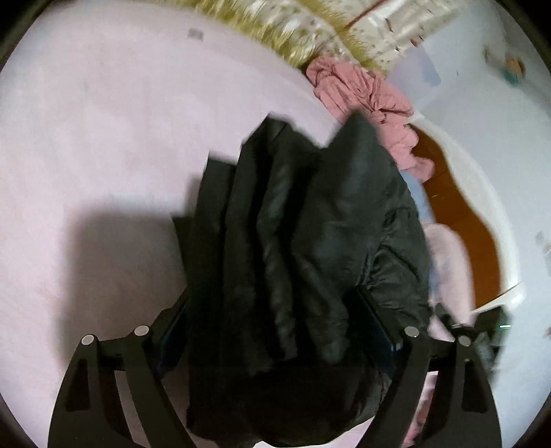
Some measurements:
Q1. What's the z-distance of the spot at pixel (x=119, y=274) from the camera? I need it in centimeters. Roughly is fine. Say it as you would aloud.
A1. Ten centimetres

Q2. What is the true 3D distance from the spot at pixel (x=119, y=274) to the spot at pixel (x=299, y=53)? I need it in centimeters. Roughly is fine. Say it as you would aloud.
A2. One hundred twenty-one centimetres

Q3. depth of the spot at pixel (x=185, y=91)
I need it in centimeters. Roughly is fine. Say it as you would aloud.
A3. Twenty-two centimetres

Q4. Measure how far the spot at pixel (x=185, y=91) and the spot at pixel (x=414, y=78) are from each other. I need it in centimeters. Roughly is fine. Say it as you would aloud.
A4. One hundred fifty-nine centimetres

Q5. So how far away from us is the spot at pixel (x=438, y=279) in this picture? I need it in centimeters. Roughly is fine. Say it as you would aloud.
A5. Fifty-nine centimetres

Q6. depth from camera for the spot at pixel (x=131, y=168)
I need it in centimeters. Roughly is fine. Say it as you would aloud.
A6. Thirteen centimetres

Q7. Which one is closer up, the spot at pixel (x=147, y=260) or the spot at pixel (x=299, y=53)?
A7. The spot at pixel (x=147, y=260)

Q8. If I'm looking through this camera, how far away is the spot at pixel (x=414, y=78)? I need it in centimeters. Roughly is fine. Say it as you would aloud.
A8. Ninety-four centimetres

